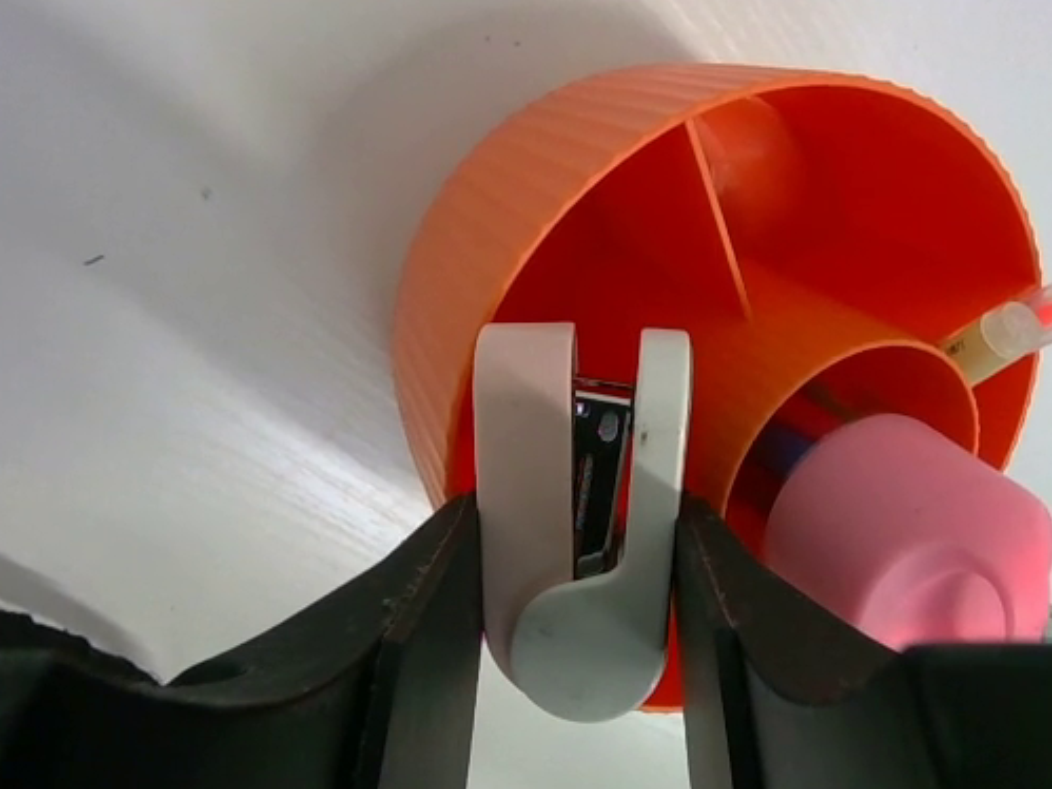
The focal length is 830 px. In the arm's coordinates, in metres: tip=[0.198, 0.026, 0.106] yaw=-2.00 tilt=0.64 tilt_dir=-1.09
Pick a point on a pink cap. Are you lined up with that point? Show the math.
Pink cap: at (897, 528)
Spot straight below the gripper: (579, 510)
Error right in the image ≈ 0.044 m
Error up in the image ≈ 0.002 m
Image right, in the arm's axes = (cos(yaw), sin(yaw)) = (cos(-2.00), sin(-2.00)) = (-0.416, -0.909)
Image up, in the arm's axes = (-sin(yaw), cos(yaw)) = (0.909, -0.416)
Move = error right · image right + error up · image up = 0.044 · (-0.416, -0.909) + 0.002 · (0.909, -0.416) = (-0.016, -0.041) m
New position = tip + move = (0.198, 0.026) + (-0.016, -0.041) = (0.182, -0.015) m
Distance to move = √((-0.016)² + (-0.041)²) = 0.044 m
Lined up (within 0.02 m)? 0.044 ≥ 0.02, so no
